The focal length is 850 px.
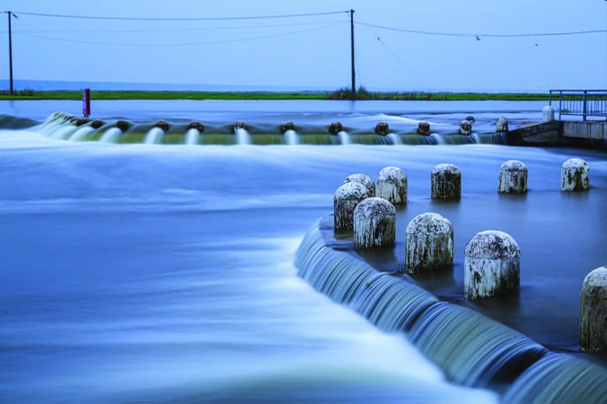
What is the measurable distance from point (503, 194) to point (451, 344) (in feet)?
27.5

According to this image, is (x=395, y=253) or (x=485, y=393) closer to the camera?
(x=485, y=393)

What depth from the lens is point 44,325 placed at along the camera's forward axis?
8562 millimetres

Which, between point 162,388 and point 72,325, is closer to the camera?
point 162,388

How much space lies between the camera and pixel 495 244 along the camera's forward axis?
7184 mm

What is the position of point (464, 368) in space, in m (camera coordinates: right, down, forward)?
(1.22, 1.26, 6.45)

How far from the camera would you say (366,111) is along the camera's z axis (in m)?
47.6

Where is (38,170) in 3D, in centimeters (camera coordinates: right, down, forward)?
(-688, -83, 2211)

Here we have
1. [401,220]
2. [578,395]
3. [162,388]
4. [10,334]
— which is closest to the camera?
[578,395]

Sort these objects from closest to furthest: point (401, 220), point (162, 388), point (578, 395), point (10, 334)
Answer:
point (578, 395)
point (162, 388)
point (10, 334)
point (401, 220)

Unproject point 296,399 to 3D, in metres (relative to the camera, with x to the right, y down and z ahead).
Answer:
(-0.05, 1.51, 6.49)

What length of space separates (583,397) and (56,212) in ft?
41.0

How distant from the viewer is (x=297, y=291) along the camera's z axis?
9.53 meters

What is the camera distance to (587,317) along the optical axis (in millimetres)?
5867

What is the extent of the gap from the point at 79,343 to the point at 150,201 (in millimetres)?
9658

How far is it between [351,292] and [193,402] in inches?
103

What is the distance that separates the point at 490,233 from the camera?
23.5 ft

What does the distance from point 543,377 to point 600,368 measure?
15.2 inches

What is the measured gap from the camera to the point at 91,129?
2841cm

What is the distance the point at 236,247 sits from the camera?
1228 cm

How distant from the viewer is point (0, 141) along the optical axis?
28906 mm

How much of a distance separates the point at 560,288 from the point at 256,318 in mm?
2970

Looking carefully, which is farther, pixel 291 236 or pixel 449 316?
pixel 291 236
